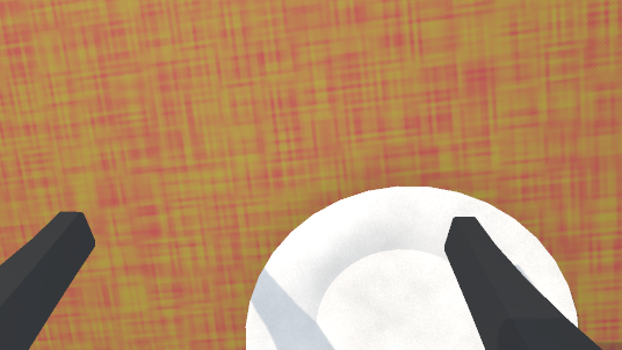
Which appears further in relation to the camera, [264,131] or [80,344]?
[80,344]

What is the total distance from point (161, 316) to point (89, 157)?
0.093 m

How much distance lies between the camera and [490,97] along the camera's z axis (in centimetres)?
16.8

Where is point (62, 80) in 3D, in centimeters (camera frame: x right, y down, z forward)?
(-12.6, -4.8, 17.7)

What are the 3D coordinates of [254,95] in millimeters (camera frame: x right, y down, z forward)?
(-28, -39, 174)

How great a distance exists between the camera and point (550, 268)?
163mm

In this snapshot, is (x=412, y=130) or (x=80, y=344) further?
(x=80, y=344)

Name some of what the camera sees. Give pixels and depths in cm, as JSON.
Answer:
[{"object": "plate", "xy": [383, 286], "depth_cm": 18.1}]

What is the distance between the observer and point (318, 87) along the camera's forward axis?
0.563 ft

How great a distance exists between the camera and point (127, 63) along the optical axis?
0.174m

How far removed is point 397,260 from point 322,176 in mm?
55

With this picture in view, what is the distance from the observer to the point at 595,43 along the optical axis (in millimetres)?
162

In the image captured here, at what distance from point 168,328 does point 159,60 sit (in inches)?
5.55

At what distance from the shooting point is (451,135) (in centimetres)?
17.2

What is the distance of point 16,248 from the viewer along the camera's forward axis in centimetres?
19.3

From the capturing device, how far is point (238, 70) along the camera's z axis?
172 mm

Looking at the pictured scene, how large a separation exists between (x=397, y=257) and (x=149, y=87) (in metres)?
0.149
